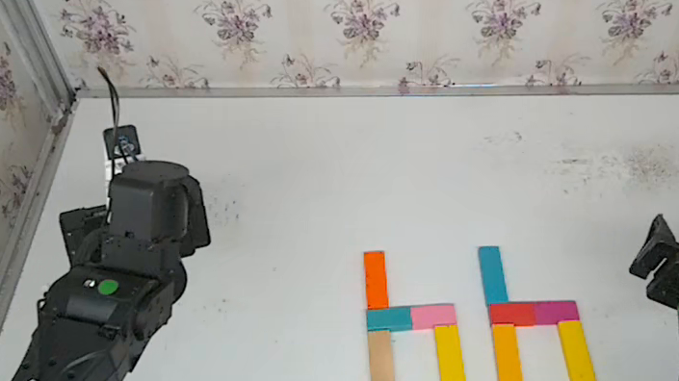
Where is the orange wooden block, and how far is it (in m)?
(376, 287), 0.973 m
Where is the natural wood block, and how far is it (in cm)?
(380, 349), 92.3 cm
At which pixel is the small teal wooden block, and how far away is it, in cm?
(394, 317), 95.0 cm
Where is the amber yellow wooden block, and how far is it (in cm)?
(509, 380), 90.3 cm
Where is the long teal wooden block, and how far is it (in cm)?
(496, 290), 96.4 cm
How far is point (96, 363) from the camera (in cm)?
50.6
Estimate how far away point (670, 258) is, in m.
0.735
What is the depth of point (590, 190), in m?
1.106
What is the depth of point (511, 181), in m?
1.123
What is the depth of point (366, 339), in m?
0.936
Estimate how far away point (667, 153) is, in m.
1.153
